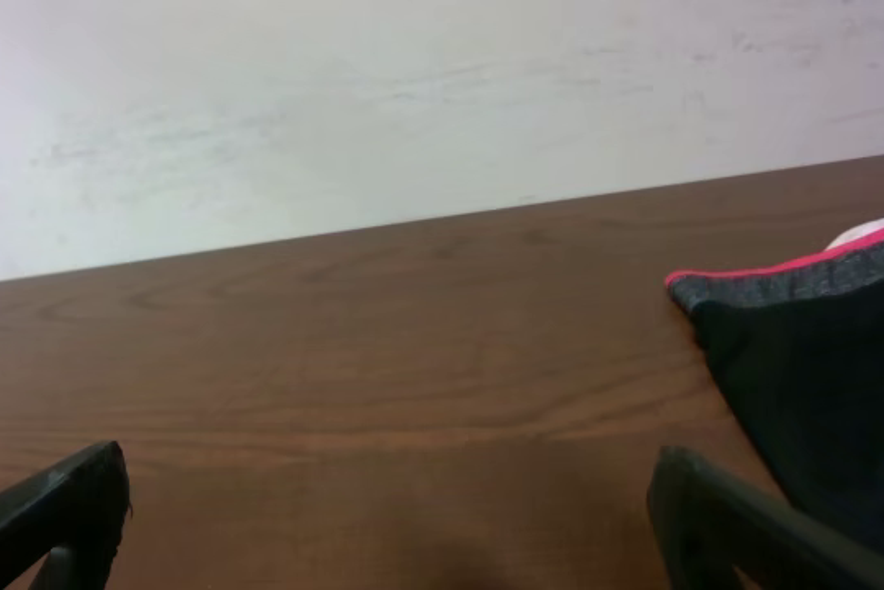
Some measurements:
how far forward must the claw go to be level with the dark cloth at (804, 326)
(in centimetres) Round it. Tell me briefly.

The dark cloth at (804, 326) is 23 cm ahead.

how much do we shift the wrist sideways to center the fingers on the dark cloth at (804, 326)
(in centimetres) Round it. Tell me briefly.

26 cm right, more or less.

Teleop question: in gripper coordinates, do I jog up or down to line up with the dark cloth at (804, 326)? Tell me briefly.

Move down.

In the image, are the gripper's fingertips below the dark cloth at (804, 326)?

Yes.

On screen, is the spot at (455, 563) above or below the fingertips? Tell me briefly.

In the picture, the spot at (455, 563) is below the fingertips.

